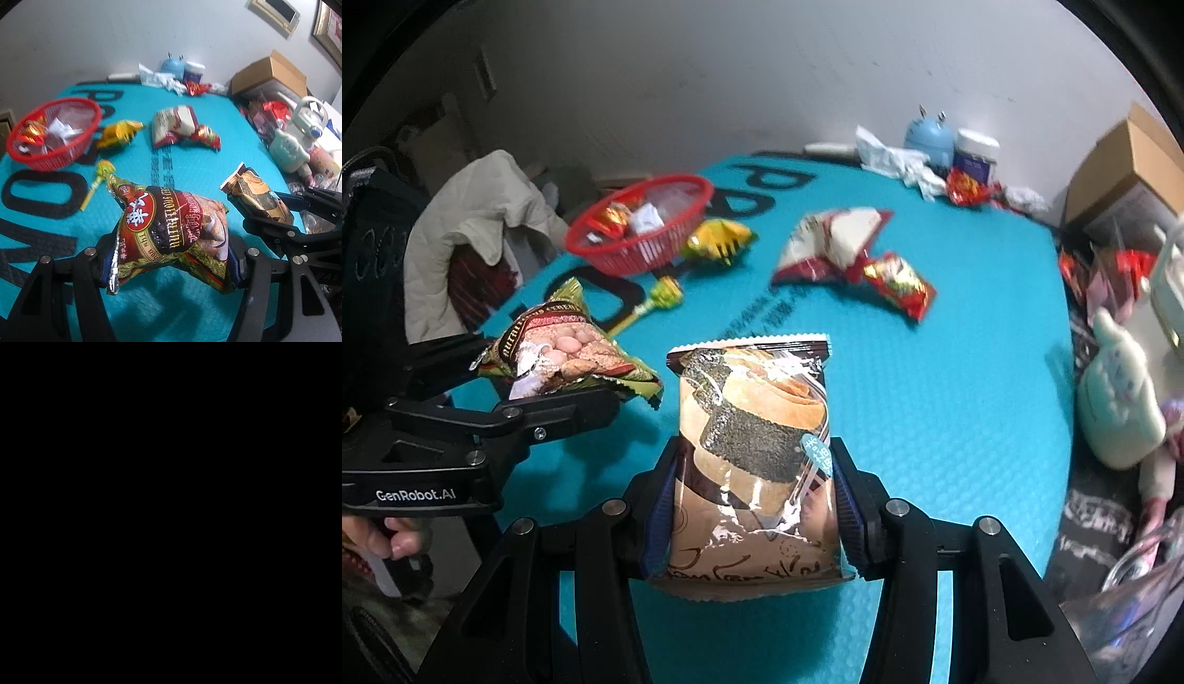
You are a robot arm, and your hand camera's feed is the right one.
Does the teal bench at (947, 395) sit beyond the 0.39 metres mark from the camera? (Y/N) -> N
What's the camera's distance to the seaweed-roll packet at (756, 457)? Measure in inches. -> I'd estimate 4.0 inches.
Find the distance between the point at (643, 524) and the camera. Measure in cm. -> Roughly 7.1 centimetres.
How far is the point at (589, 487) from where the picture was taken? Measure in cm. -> Its depth is about 18.5 centimetres.
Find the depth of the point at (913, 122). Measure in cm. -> Maybe 35.9 centimetres.
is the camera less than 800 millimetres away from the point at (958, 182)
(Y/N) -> Y
